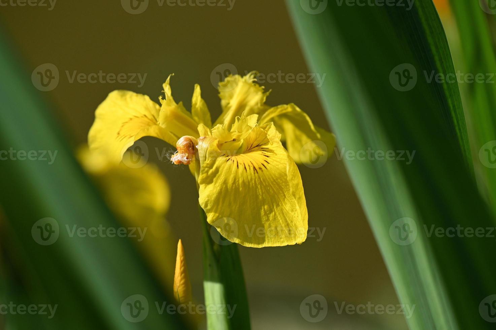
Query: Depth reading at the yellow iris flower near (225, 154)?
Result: 20.1 centimeters
